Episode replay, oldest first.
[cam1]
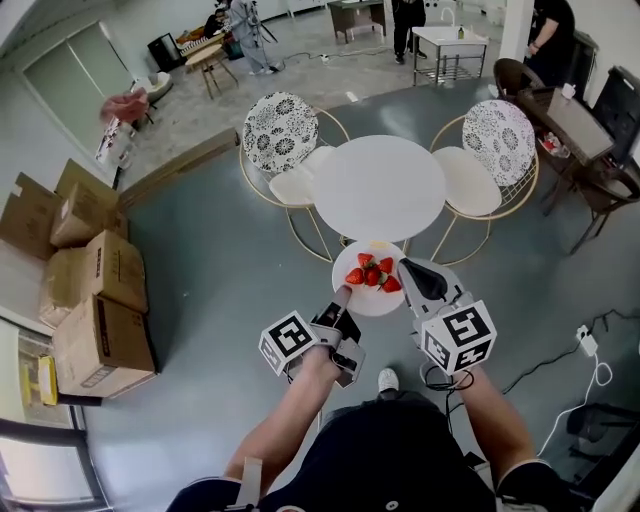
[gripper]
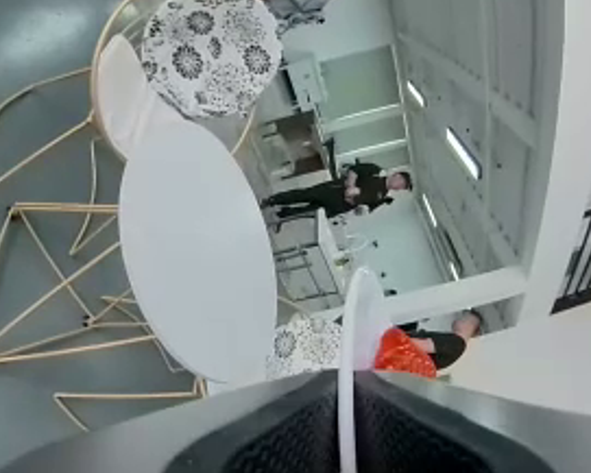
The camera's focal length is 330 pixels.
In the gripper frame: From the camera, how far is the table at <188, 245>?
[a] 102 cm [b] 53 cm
b
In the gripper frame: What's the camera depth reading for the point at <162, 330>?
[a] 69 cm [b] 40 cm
b
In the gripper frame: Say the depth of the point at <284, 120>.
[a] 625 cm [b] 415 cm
b
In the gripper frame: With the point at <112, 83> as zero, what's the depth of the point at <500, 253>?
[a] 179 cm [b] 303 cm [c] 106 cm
b
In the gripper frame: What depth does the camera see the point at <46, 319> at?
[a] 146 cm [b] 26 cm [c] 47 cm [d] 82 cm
d
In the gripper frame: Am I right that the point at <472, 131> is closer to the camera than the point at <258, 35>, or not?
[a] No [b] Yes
a
